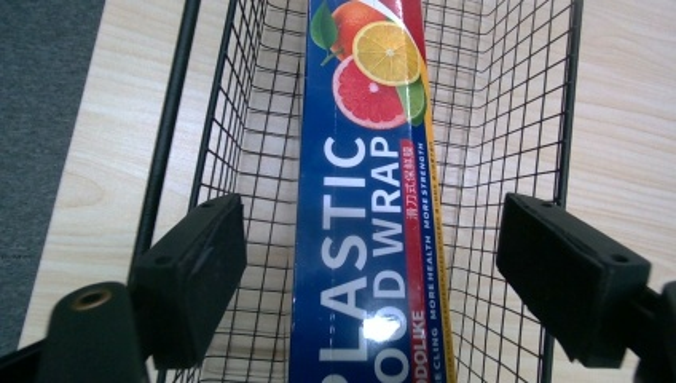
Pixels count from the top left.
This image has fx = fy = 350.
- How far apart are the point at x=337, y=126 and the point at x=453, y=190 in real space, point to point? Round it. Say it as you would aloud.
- thirteen centimetres
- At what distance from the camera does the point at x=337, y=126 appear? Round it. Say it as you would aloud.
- twelve centimetres
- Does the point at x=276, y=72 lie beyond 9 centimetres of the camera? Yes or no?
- yes
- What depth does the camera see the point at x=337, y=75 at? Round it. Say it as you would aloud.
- twelve centimetres
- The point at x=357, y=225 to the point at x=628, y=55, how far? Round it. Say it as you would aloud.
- twenty-eight centimetres
